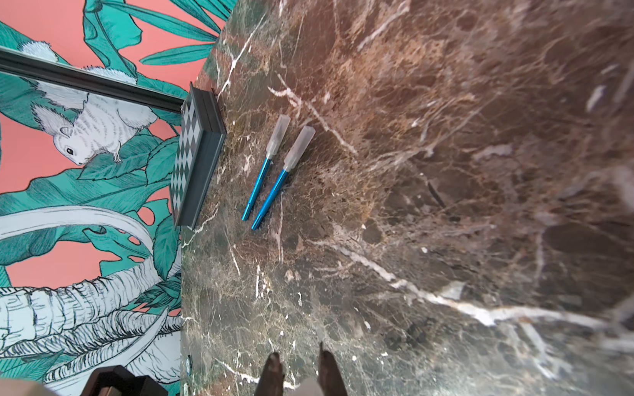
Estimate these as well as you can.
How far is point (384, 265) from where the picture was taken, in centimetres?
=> 17.6
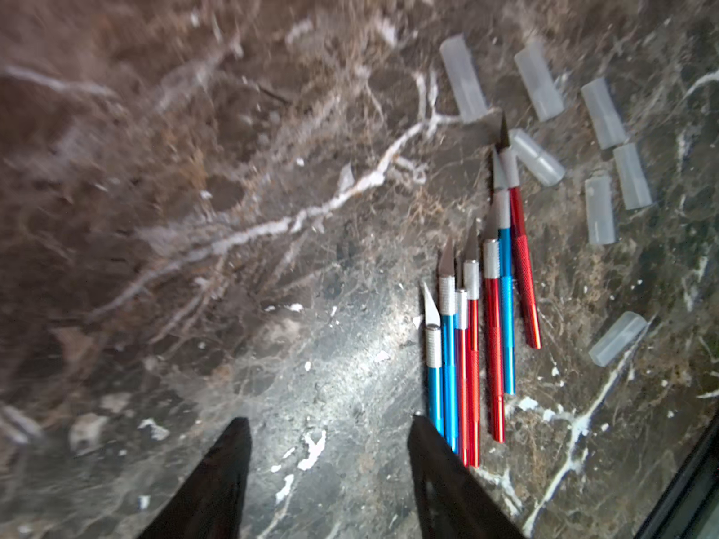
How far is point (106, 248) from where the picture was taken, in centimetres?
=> 11.7
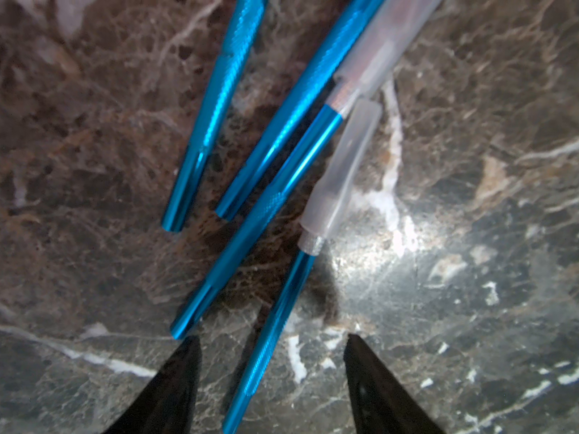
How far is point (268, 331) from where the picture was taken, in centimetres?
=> 10.0
